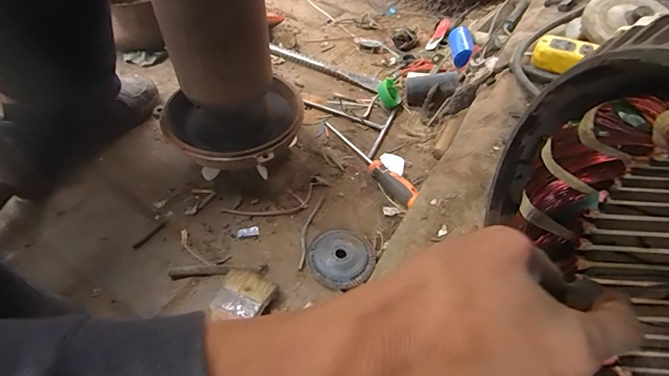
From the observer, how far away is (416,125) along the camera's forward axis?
0.732m

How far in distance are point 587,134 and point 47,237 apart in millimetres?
662

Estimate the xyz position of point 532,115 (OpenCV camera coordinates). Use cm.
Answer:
(13.1, -4.8, 24.5)

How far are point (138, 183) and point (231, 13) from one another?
0.348m

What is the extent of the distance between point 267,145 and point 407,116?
1.079 ft

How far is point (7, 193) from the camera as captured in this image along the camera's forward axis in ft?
1.819

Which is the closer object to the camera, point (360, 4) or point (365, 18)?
point (365, 18)

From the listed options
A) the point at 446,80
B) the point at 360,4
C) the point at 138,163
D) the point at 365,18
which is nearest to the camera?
the point at 138,163

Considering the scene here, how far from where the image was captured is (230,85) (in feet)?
1.545

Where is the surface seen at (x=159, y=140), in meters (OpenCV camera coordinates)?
(-0.323, -0.089, 0.683)

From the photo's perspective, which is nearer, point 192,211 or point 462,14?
point 192,211

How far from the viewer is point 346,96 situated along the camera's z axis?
2.588ft

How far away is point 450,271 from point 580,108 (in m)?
0.148

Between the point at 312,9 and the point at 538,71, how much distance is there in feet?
2.263

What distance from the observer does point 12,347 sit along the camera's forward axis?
12.8 centimetres

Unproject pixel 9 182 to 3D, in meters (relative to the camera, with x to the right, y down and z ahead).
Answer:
(-0.481, -0.008, 0.547)

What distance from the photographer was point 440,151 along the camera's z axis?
67.0 centimetres

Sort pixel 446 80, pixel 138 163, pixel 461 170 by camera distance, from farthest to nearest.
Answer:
pixel 446 80, pixel 138 163, pixel 461 170

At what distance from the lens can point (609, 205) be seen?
253mm

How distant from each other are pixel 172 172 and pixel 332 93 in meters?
0.361

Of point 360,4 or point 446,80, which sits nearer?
point 446,80

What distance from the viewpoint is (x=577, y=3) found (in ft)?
2.348

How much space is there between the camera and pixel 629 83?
0.193m
